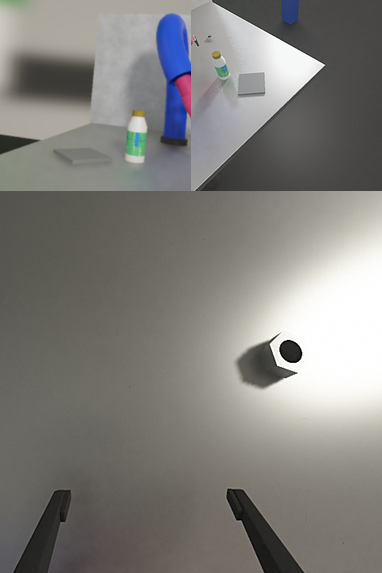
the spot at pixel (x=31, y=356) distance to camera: 16.9 cm
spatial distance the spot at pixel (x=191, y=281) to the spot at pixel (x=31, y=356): 12.2 cm
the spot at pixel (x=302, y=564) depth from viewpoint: 19.2 cm
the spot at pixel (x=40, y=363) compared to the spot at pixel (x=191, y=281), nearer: the spot at pixel (x=40, y=363)
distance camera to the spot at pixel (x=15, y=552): 14.2 cm
